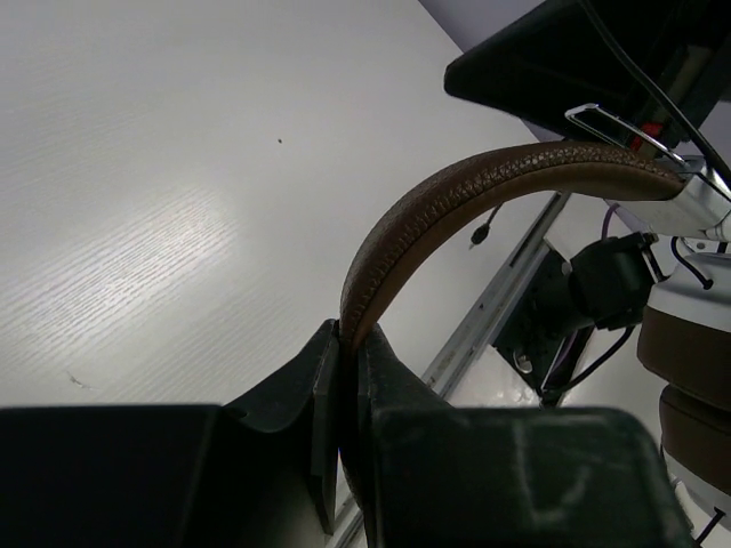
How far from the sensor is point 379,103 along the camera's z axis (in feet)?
1.785

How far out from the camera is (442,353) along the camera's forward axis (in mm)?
445

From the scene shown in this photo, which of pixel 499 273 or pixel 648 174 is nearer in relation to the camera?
pixel 648 174

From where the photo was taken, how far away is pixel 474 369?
45.6 cm

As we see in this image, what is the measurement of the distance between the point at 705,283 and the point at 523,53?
0.116m

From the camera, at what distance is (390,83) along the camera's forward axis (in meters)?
0.569

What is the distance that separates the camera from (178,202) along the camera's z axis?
0.369 m

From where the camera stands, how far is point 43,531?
2.8cm

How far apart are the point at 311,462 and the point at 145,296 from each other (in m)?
0.303

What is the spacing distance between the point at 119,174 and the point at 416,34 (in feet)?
1.578

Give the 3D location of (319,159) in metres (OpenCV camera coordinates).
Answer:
(-0.051, -0.125, 0.462)

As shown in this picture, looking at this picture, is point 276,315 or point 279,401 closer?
point 279,401

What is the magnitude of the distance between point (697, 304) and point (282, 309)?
0.294m

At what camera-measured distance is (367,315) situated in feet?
0.388

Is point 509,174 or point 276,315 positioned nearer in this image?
point 509,174

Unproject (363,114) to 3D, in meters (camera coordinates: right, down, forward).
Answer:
(-0.006, -0.194, 0.522)

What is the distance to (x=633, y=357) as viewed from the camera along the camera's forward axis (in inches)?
23.81
